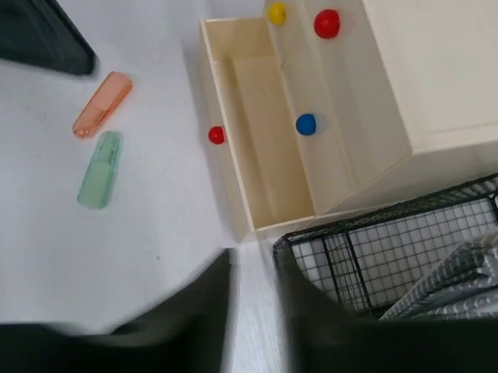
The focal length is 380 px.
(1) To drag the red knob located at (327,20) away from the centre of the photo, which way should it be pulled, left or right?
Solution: right
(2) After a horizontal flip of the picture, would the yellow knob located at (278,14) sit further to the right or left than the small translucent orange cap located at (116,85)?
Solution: left
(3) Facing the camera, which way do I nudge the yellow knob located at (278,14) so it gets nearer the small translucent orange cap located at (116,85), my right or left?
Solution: right
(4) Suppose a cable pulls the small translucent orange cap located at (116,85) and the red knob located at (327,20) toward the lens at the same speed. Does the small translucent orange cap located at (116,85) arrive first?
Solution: no
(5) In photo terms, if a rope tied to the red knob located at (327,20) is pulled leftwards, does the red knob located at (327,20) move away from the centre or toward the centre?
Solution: toward the centre
